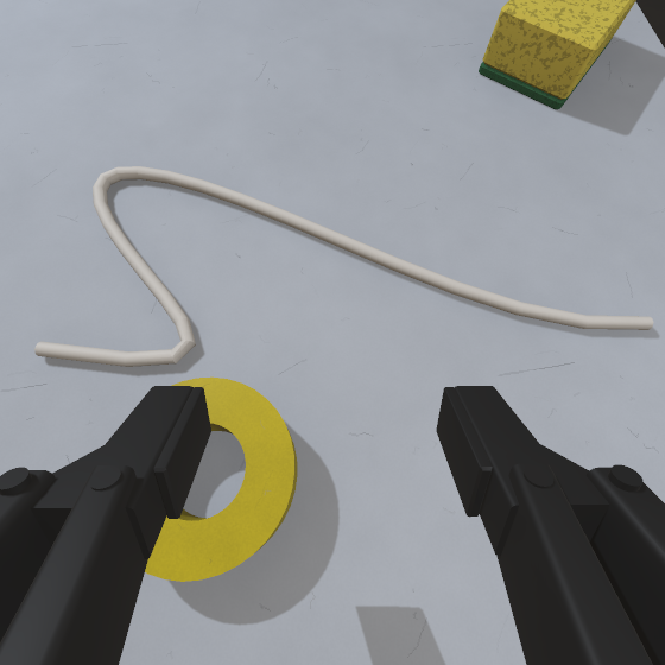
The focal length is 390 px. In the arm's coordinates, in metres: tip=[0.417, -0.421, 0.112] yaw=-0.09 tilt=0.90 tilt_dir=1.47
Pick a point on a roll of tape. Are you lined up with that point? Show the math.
Roll of tape: pixel (254, 501)
Where the gripper would land if lowered vertically: (322, 443)
Gap right in the picture ≈ -0.023 m
Gap up in the picture ≈ -0.021 m
Picture right, in the arm's axes = (cos(yaw), sin(yaw)) = (cos(-0.09), sin(-0.09)) = (0.996, -0.090)
Picture up, in the arm's axes = (-sin(yaw), cos(yaw)) = (0.090, 0.996)
Move = gap right · picture right + gap up · picture up = -0.023 · (0.996, -0.090) + (-0.021) · (0.090, 0.996) = (-0.025, -0.019) m
New position = tip + move = (0.417, -0.421) + (-0.025, -0.019) = (0.392, -0.440) m
Length of the move = √((-0.025)² + (-0.019)²) = 0.031 m
Lined up (within 0.02 m)? 0.031 ≥ 0.02, so no
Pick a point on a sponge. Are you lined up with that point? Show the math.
Sponge: pixel (550, 44)
Where the gripper would land if lowered vertically: (322, 443)
Gap right in the picture ≈ 0.125 m
Gap up in the picture ≈ 0.212 m
Picture right, in the arm's axes = (cos(yaw), sin(yaw)) = (cos(-0.09), sin(-0.09)) = (0.996, -0.090)
Picture up, in the arm's axes = (-sin(yaw), cos(yaw)) = (0.090, 0.996)
Move = gap right · picture right + gap up · picture up = 0.125 · (0.996, -0.090) + 0.212 · (0.090, 0.996) = (0.144, 0.200) m
New position = tip + move = (0.417, -0.421) + (0.144, 0.200) = (0.561, -0.221) m
Length of the move = √(0.144² + 0.200²) = 0.246 m
Lined up (within 0.02 m)? 0.246 ≥ 0.02, so no
